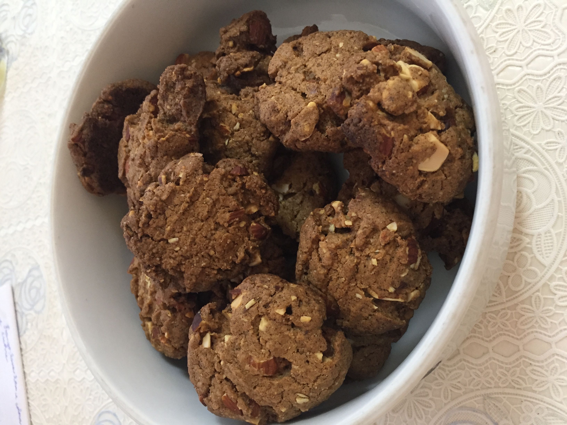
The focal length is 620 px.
| more remote of the cookie located at (411, 125) and the surface at (84, 336) | The surface at (84, 336). |
| camera-to-chopped nut piece located at (435, 157) distance | 24.1 centimeters. |
| the surface at (349, 290) z distance from camera | 26.6 centimeters. |
| the surface at (367, 82) observed depth | 24.1 centimeters. |
| the chopped nut piece located at (435, 157) distance from the cookie located at (411, 125) | 1.5 centimeters. |
| distance between the surface at (367, 82) and the surface at (349, 290) | 8.8 centimeters. |
| 3D dist the surface at (84, 336) to the surface at (547, 72) | 25.2 centimeters. |
